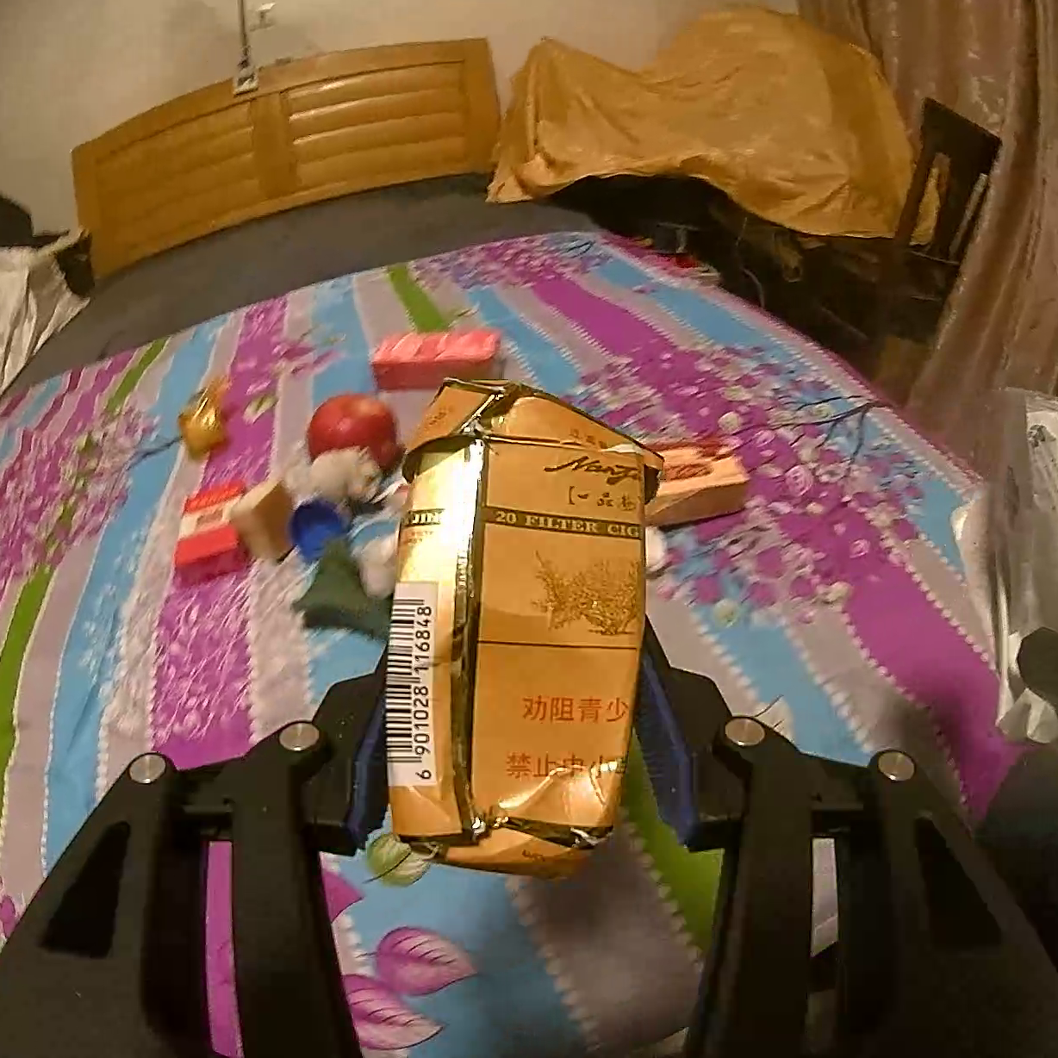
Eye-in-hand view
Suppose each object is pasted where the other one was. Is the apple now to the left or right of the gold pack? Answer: Right
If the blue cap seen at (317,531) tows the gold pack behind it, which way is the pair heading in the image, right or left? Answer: Left
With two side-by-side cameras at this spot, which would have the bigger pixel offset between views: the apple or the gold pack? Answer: The gold pack
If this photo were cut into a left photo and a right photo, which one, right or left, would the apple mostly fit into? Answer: Left
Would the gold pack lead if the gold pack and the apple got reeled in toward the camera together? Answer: Yes
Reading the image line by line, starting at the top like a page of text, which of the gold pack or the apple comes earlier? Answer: The apple
